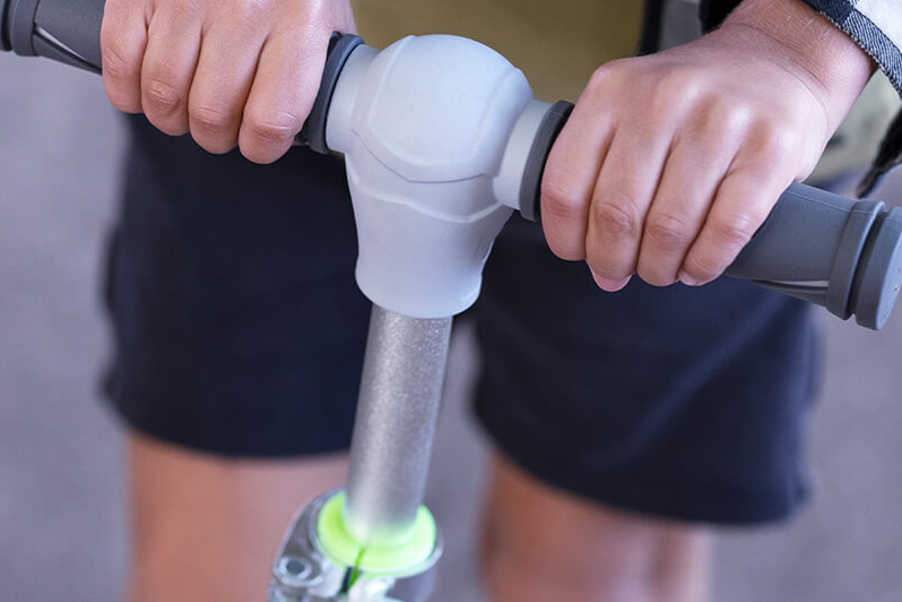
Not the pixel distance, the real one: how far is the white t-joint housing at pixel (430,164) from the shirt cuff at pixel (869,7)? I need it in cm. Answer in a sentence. The direct distance between the white t-joint housing at pixel (430,164) and the shirt cuff at pixel (869,7) works out to 15 centimeters.
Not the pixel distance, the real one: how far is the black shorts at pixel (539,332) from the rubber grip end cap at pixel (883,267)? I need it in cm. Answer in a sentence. The direct distance between the black shorts at pixel (539,332) and the rubber grip end cap at pixel (883,267) works out to 37 centimeters.
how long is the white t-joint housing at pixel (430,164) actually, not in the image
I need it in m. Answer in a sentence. The estimate for the length of the white t-joint housing at pixel (430,164) is 0.08 meters.
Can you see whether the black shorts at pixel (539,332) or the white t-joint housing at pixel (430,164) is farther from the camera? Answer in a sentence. Checking the black shorts at pixel (539,332) against the white t-joint housing at pixel (430,164), the farther from the camera turns out to be the black shorts.
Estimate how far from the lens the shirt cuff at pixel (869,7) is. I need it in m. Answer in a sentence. Looking through the camera, the shirt cuff at pixel (869,7) is about 0.64 meters away.
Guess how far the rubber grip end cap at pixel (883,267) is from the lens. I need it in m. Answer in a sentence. Looking through the camera, the rubber grip end cap at pixel (883,267) is about 0.57 meters away.
